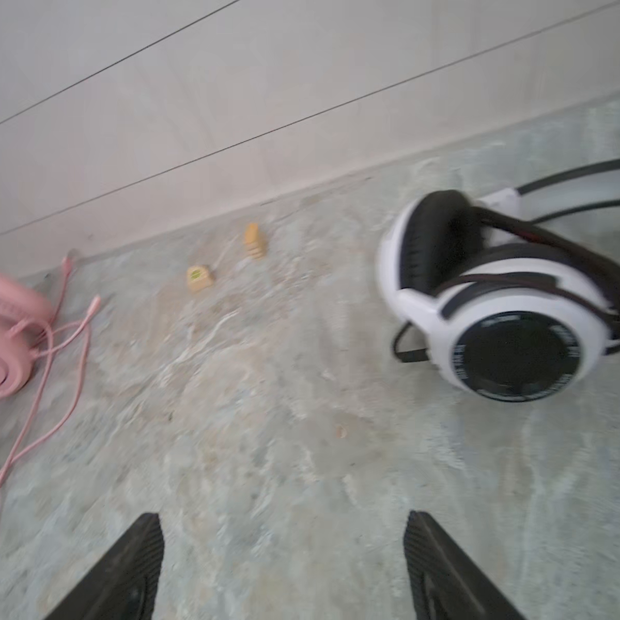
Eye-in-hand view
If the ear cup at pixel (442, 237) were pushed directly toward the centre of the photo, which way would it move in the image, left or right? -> Left.
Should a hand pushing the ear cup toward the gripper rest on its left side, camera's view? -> No.
